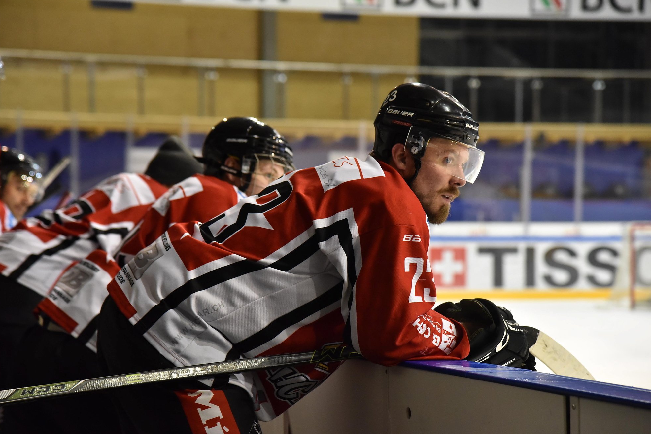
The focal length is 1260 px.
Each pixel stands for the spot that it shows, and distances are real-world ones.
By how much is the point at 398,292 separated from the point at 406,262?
7cm

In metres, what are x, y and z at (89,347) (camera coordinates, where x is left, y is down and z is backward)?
(0.72, 0.40, -3.86)

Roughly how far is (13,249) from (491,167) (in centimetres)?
1142

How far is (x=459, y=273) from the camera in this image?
14.6m

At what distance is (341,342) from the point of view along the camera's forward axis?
9.25ft

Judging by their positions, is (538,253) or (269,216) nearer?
(269,216)

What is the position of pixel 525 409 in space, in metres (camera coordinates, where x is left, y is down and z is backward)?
(-0.35, 0.34, -2.23)

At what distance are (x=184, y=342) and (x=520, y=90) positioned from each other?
49.8ft

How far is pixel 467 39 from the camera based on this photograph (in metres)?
19.7

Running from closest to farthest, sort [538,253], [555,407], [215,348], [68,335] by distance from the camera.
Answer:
1. [555,407]
2. [215,348]
3. [68,335]
4. [538,253]

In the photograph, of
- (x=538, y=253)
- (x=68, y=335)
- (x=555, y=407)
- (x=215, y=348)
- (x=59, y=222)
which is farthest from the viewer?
(x=538, y=253)

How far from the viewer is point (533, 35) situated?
65.4ft

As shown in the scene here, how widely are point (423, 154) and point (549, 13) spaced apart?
29.4 feet

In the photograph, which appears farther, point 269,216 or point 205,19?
point 205,19

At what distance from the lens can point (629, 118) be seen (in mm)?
17453

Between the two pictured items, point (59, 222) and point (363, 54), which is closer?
point (59, 222)

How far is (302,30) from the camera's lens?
1956cm

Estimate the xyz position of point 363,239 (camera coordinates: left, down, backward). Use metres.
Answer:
(-0.08, 0.05, -2.55)

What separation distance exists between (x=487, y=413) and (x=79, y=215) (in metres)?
2.86

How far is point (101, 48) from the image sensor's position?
1860 centimetres

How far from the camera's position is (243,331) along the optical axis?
2.62 meters

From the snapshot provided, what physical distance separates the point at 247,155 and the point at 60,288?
80 centimetres

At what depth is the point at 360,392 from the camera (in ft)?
9.90
